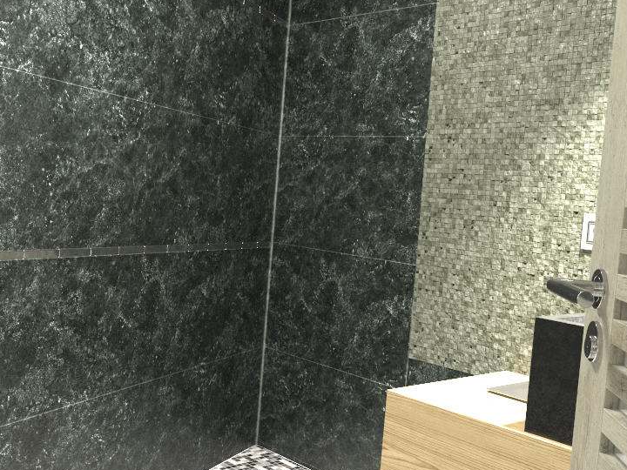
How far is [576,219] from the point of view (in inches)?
103

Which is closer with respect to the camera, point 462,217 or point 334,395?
point 462,217

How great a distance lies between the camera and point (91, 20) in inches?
108

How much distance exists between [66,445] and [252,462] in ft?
3.98

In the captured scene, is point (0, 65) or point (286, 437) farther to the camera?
point (286, 437)

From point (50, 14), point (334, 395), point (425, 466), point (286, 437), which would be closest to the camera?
point (425, 466)

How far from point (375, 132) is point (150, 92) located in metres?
0.99

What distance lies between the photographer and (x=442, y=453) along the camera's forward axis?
2.24m

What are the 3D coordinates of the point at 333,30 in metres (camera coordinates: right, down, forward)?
(0.10, -0.98, 3.71)

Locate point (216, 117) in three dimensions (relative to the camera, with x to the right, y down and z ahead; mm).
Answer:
(-416, -517, 3468)

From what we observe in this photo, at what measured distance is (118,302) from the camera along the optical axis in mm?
2991

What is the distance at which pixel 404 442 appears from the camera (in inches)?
93.1

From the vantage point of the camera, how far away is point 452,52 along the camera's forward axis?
311cm

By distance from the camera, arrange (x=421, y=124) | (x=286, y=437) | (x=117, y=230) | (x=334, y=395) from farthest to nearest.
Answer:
(x=286, y=437)
(x=334, y=395)
(x=421, y=124)
(x=117, y=230)

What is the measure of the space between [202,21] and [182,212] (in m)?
0.80

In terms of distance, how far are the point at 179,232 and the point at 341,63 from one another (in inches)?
44.0

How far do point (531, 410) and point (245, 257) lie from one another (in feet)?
6.71

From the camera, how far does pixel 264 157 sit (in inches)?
153

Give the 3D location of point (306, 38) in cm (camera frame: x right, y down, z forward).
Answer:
(-2, -98, 387)

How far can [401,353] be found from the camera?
3284 millimetres

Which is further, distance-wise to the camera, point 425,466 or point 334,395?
point 334,395

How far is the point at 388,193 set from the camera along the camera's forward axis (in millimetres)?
3376

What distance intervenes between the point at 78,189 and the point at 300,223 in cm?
133
